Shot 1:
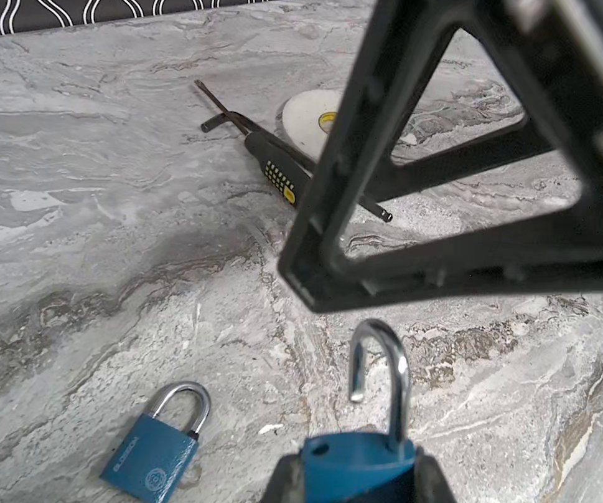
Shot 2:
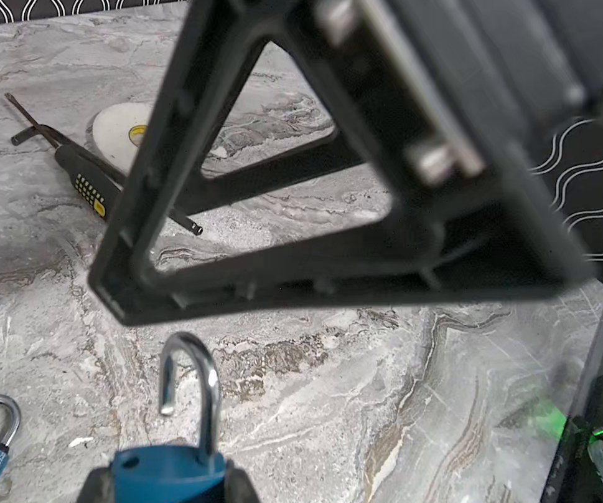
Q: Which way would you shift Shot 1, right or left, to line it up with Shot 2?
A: Left
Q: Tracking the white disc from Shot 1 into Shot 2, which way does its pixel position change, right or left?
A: Left
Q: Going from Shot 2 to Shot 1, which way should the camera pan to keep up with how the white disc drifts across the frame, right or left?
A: Right
